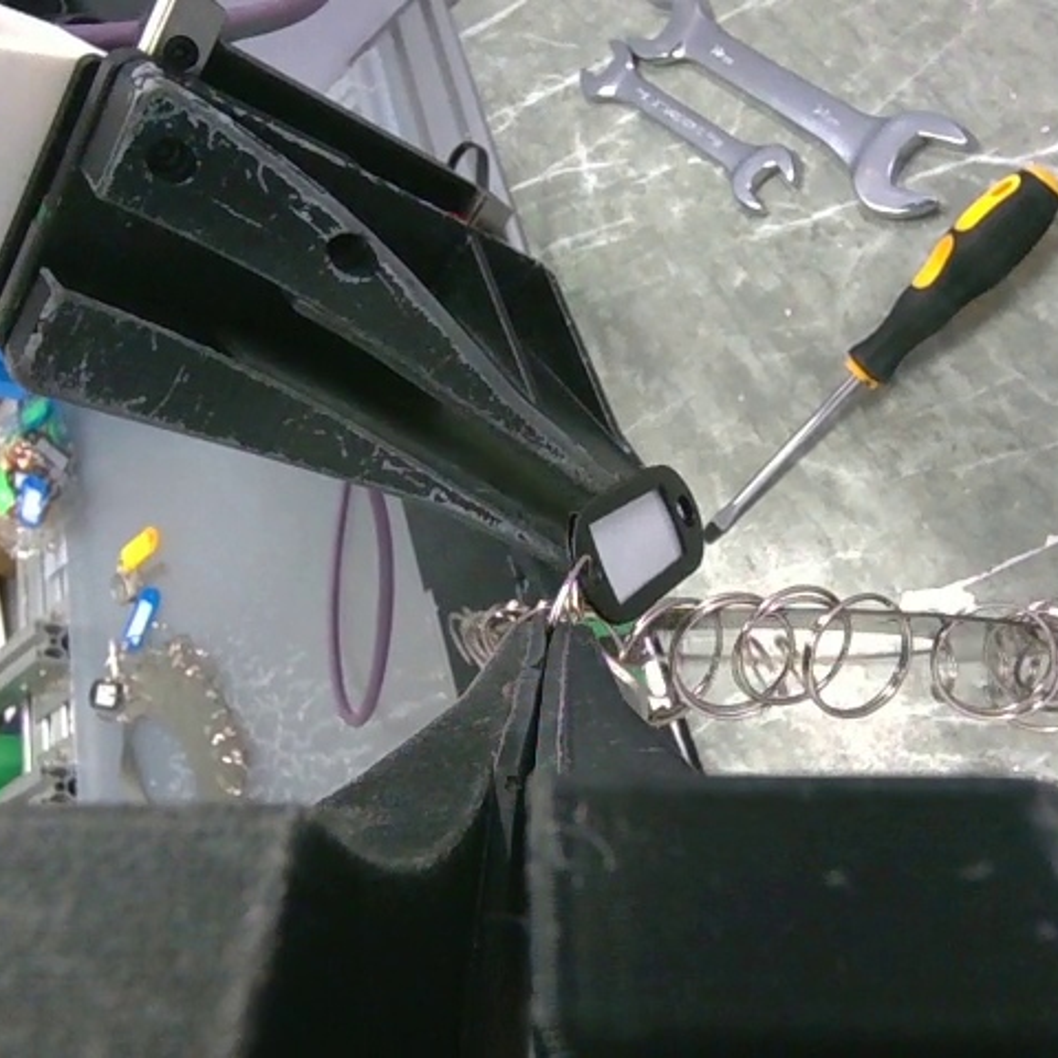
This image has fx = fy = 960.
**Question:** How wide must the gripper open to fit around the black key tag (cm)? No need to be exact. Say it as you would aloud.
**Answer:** Three centimetres

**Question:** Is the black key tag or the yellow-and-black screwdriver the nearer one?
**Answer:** The black key tag

